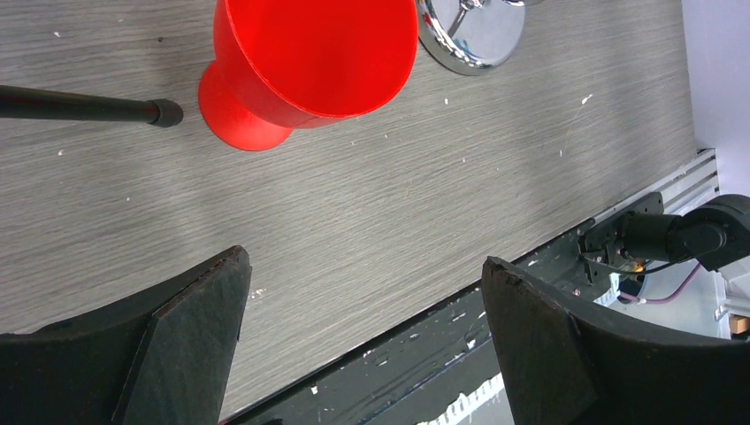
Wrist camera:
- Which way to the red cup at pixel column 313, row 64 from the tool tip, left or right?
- left
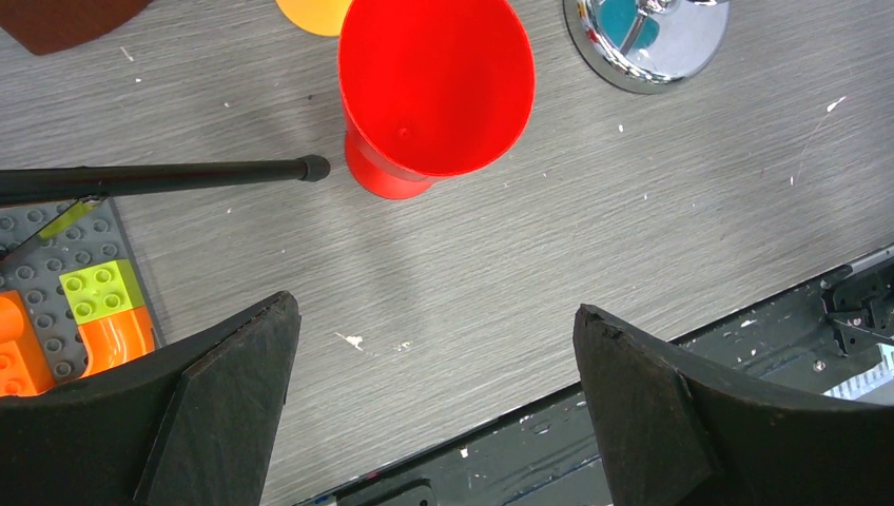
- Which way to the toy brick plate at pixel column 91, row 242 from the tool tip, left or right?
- left
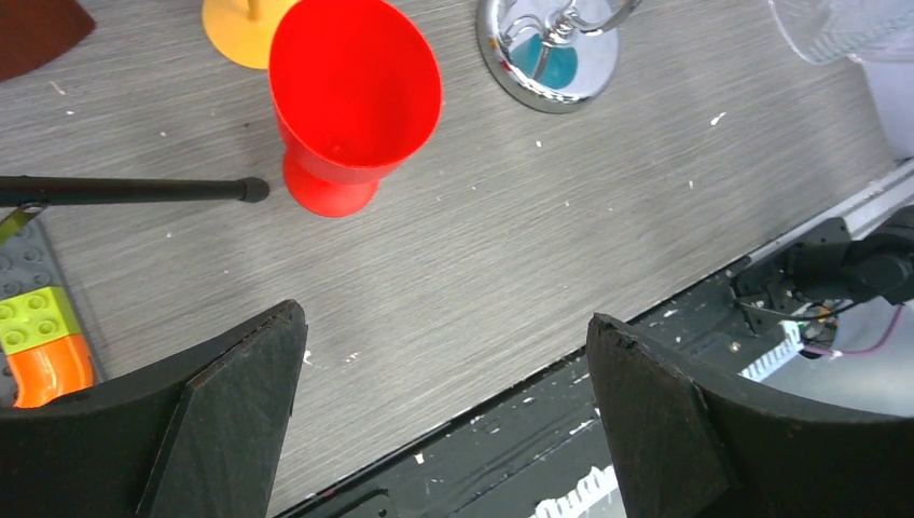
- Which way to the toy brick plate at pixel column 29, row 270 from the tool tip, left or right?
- left
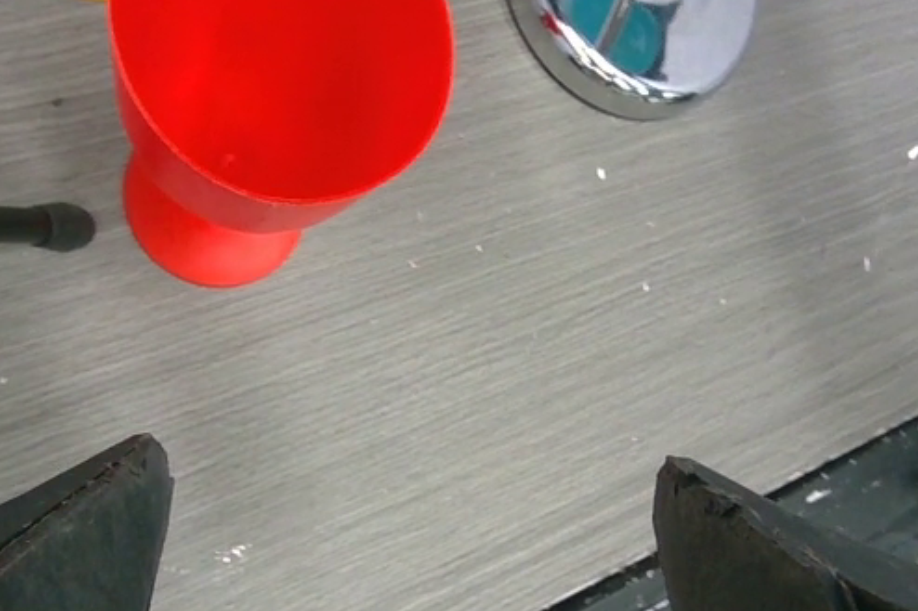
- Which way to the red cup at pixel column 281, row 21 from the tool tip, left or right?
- left
